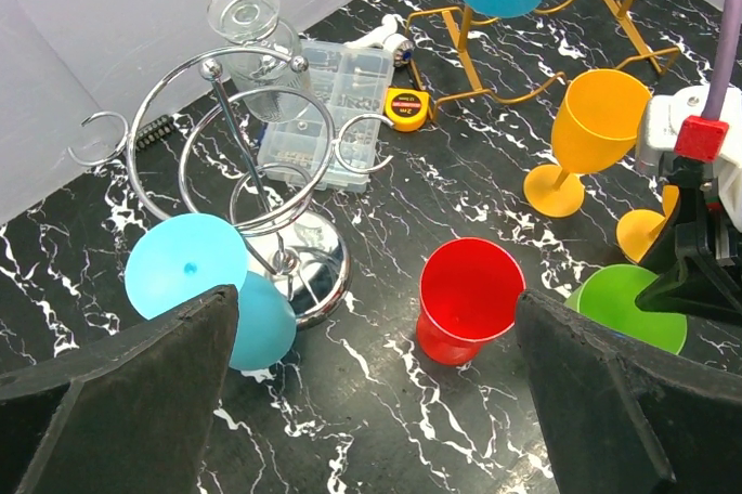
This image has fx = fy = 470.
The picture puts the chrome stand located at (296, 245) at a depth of twenty-one inches.
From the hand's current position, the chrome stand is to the left.
